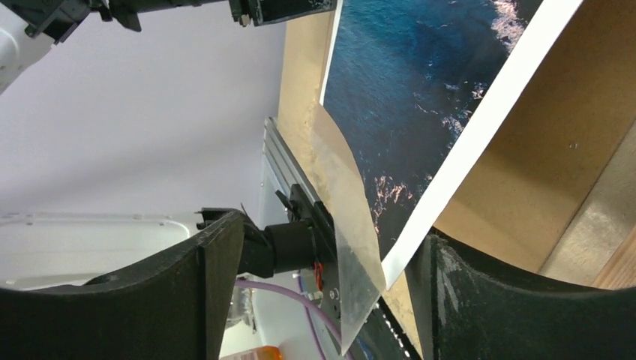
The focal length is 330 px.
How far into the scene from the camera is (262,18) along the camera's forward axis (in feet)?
1.036

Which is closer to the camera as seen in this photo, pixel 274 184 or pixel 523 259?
pixel 523 259

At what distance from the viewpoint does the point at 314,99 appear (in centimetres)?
42.4

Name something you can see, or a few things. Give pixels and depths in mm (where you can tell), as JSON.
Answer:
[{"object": "purple cable", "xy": [279, 289]}, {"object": "brown board", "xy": [540, 172], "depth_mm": 162}]

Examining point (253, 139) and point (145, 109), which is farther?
point (253, 139)

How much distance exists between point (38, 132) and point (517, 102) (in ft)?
2.088

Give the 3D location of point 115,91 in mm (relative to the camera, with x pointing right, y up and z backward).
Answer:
(-330, 149, -509)

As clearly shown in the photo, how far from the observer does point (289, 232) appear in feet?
1.344

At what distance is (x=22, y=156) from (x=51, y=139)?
51mm

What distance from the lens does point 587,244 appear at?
145mm

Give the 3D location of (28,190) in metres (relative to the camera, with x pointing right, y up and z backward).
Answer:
(-0.495, -0.009, -0.538)

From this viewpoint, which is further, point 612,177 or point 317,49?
point 317,49

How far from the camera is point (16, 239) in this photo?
29.4cm

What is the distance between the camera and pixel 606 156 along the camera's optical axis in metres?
0.135

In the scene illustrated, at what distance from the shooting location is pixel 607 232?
13.8 centimetres

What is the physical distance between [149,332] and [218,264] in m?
0.044

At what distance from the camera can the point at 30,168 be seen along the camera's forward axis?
1.711 ft
